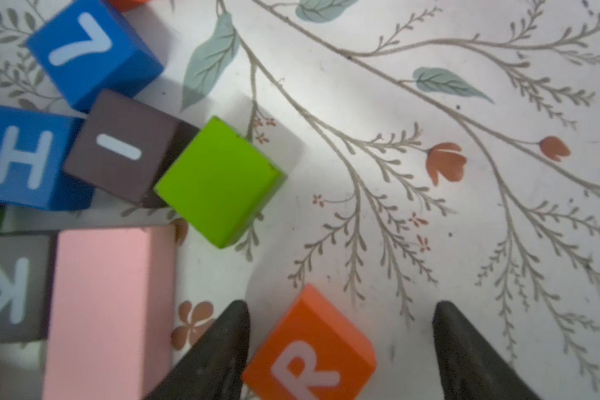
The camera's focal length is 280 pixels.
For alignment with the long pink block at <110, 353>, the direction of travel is left.
